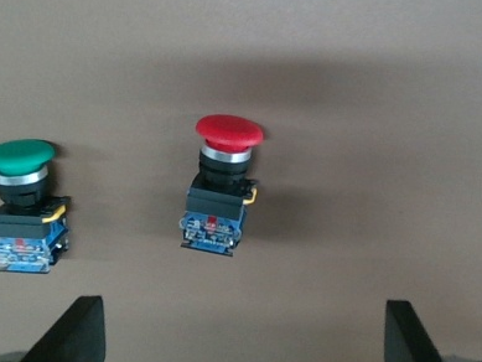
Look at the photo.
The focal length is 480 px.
If the green button @ [22, 156] and the red button @ [229, 134] traded places, would the red button @ [229, 134] then be on the right or left of the green button @ [22, 156] in the photo?
left
An arm moving in from the image's left side grabs the first object it reaches horizontally. Which is it, the green button @ [22, 156] or the red button @ [229, 134]?
the green button
